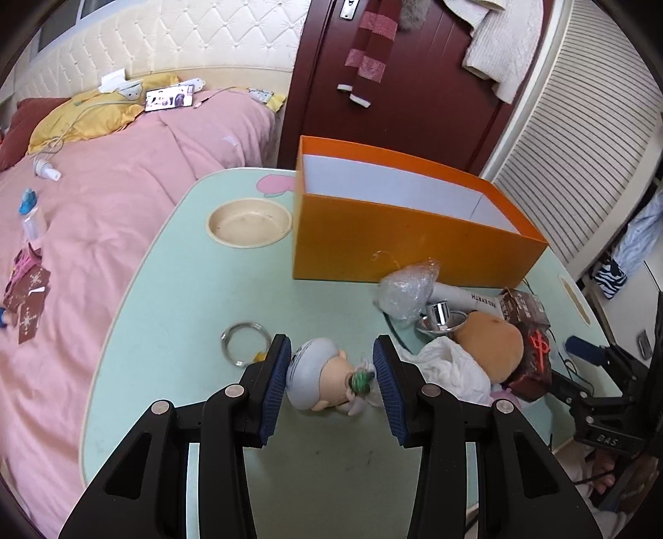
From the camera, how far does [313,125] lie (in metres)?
0.780

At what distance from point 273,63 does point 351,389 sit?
2.960 feet

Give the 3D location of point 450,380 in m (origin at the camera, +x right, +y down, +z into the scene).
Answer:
(0.065, 0.055, 0.117)

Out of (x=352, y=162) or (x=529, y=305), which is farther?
(x=352, y=162)

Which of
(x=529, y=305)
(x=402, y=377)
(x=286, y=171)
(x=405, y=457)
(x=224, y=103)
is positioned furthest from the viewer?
(x=224, y=103)

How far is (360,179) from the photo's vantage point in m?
0.253

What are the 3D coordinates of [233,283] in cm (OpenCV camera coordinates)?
(-6.7, 0.4, 16.8)

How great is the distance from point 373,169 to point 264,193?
11.9cm

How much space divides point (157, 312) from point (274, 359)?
0.099m

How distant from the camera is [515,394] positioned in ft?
0.457

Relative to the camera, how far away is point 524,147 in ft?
2.104

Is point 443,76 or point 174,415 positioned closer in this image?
point 174,415

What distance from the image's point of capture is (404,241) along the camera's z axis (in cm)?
16.1

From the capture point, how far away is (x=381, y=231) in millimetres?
153

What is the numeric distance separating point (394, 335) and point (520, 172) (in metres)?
0.934

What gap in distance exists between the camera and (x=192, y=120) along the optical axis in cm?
43.8

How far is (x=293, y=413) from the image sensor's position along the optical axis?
4.64 inches
